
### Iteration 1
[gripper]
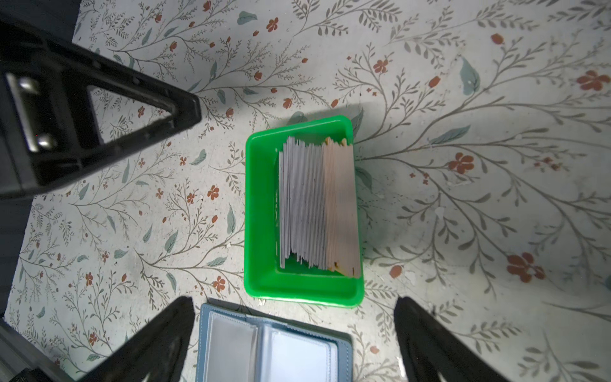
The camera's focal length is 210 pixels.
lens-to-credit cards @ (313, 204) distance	16 cm
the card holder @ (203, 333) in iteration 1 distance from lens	22 cm

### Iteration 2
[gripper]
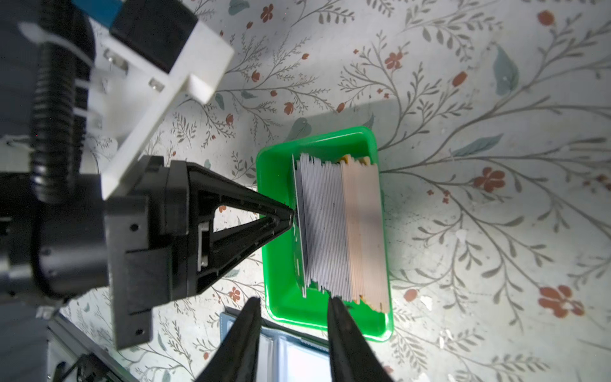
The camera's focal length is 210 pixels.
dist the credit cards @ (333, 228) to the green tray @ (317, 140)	6 cm
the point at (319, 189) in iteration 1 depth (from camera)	16 cm
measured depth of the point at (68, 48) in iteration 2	9 cm
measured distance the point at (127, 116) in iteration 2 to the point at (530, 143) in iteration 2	24 cm
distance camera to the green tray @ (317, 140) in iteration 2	16 cm
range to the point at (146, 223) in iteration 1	29 cm
